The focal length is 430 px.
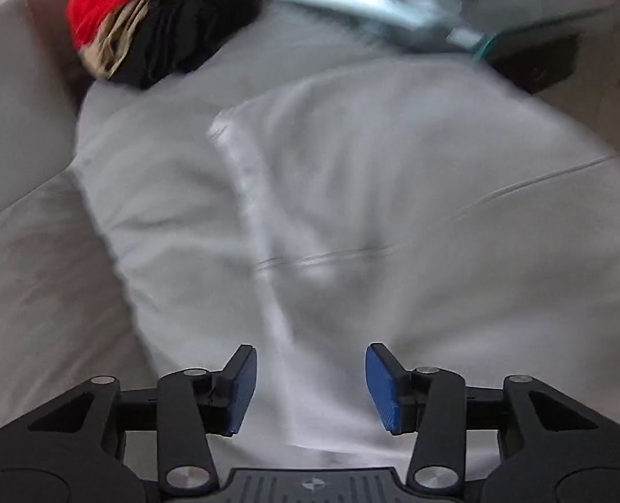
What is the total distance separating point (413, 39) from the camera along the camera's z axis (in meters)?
0.513

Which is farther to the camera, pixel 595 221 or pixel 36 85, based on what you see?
pixel 36 85

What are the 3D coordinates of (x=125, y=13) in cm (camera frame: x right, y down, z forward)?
(-20.1, -26.0, 38.0)

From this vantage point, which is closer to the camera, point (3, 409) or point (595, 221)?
point (595, 221)

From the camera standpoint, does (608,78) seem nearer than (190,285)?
No

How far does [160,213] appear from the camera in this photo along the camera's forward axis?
0.308 metres

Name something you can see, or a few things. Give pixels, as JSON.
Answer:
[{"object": "white cloth", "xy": [426, 205]}]

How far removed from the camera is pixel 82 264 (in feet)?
1.099

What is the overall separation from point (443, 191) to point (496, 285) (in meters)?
0.060

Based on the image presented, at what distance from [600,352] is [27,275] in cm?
43.0

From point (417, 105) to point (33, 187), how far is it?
1.518ft

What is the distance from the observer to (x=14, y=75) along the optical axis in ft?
1.351

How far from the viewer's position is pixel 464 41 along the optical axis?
459 mm

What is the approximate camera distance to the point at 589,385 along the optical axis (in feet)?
0.485

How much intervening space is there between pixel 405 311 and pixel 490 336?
0.041m

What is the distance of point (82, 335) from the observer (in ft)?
0.894

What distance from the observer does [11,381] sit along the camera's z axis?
24.7cm

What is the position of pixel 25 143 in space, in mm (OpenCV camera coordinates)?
(-359, -137, 440)
